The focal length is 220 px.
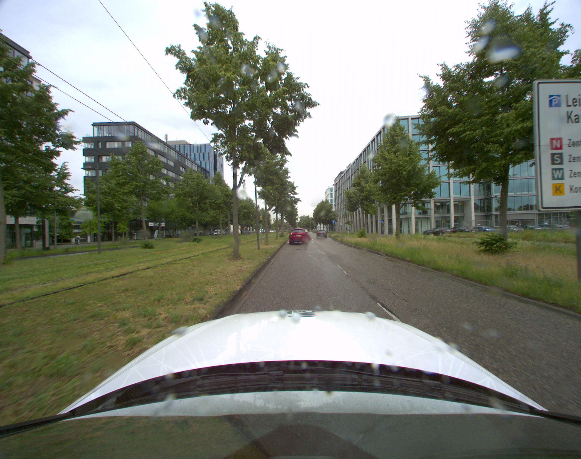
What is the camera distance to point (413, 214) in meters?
45.5

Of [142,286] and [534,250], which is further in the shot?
[534,250]

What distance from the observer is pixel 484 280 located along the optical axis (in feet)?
18.8

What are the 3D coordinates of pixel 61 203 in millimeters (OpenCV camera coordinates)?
(-23934, -2490, 22340)

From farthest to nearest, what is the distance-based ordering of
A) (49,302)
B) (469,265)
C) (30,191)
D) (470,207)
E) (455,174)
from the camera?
(470,207) → (30,191) → (455,174) → (469,265) → (49,302)

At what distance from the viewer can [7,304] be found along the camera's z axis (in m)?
4.53

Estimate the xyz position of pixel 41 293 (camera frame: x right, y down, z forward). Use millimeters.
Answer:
(-6088, 1546, 5220)

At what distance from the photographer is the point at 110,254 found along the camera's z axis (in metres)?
14.4

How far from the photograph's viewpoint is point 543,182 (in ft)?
16.6

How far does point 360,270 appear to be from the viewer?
7970 millimetres

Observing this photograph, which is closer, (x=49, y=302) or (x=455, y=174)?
(x=49, y=302)

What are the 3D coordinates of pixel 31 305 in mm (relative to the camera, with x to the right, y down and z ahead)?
(-5218, 1513, 4317)

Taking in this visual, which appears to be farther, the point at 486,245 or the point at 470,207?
the point at 470,207

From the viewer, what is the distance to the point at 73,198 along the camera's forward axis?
73.8ft

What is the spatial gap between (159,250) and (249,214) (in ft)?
130

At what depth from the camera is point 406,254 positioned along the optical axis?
1011 centimetres

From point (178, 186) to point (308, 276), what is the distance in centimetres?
2705

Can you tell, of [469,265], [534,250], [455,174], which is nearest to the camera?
[469,265]

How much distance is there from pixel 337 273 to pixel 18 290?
29.0 feet

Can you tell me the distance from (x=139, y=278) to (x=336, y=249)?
1272cm

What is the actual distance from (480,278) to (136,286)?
365 inches

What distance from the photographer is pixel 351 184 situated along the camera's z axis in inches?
1197

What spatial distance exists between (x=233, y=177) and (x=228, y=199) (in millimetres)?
37010
